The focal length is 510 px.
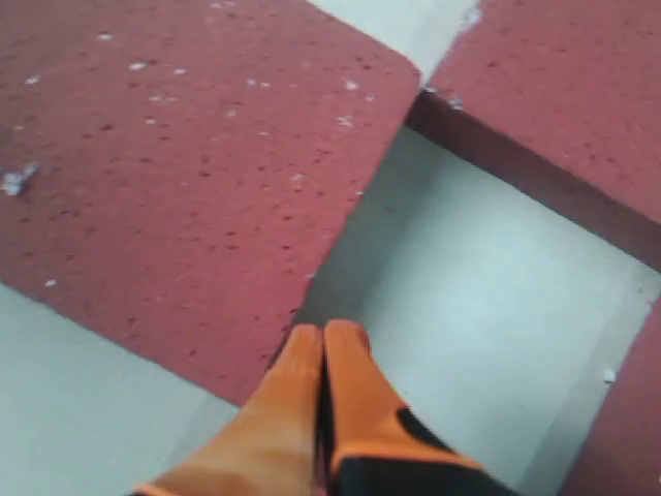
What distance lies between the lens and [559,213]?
207 mm

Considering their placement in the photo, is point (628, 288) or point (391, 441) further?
point (628, 288)

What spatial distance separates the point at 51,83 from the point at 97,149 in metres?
0.026

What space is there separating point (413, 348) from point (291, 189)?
0.091 m

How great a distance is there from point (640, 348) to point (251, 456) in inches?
7.44

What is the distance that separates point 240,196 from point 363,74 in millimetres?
55

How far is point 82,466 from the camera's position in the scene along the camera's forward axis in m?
0.204

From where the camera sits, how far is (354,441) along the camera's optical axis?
0.071m

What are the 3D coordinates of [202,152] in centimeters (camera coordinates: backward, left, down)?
(-16.1, 4.0, -2.3)

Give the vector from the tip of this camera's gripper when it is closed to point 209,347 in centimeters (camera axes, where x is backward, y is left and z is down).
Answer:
(-3.8, 3.7, 0.6)

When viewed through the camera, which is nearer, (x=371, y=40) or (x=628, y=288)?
(x=371, y=40)

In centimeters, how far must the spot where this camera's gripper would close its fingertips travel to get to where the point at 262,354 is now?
4.3

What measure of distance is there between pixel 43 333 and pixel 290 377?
15.8cm

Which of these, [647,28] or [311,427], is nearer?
[311,427]

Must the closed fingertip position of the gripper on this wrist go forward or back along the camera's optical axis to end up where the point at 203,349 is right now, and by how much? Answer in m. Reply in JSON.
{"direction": "forward", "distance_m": 0.037}

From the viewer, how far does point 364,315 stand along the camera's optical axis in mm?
208

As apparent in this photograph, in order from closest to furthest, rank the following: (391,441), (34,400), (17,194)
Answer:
(391,441) → (17,194) → (34,400)

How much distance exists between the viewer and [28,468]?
7.99 inches

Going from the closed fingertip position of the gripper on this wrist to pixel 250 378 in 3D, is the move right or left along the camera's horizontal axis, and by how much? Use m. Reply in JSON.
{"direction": "left", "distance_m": 0.024}

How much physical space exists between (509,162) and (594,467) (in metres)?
0.119

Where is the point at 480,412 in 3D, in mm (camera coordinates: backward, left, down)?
(-208, -61, 76)

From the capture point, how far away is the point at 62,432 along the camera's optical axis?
0.669ft

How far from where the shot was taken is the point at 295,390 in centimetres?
8.6

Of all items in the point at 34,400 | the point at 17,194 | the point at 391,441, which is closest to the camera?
the point at 391,441

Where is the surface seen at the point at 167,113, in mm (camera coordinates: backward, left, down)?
(-162, 51, -36)

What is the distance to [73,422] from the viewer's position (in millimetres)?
204

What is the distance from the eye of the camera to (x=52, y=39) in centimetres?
16.3
